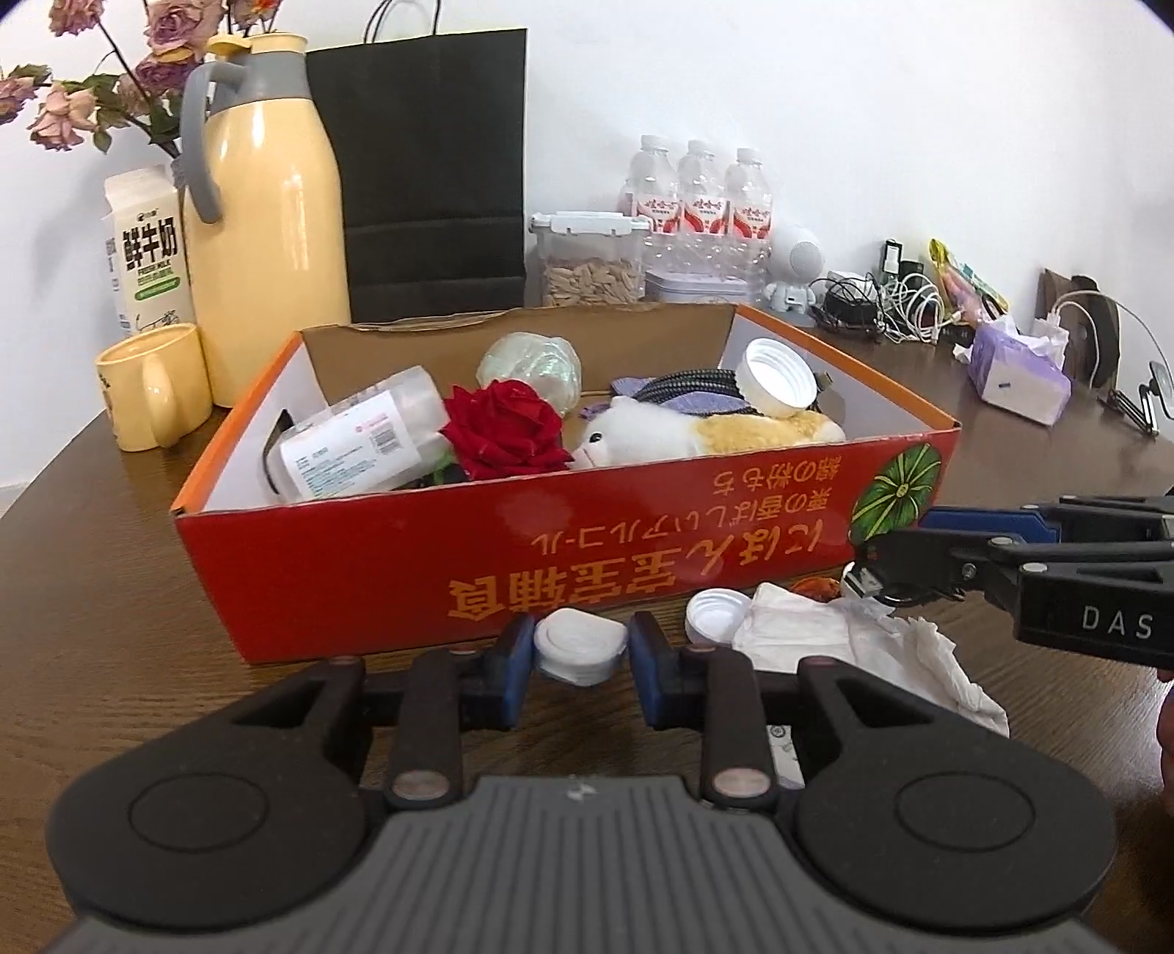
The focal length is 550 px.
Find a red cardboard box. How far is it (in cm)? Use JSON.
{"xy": [438, 564], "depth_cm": 16.9}
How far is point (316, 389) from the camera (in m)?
0.329
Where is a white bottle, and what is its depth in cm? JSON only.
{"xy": [650, 190], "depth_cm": 56.6}
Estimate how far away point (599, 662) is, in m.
0.130
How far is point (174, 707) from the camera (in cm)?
15.1
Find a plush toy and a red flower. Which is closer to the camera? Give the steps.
Plush toy: pixel (633, 432), depth ~ 24.6 cm
Red flower: pixel (503, 432), depth ~ 22.3 cm
Compare the depths: 22.3 < 24.6
Closer to the camera: red flower
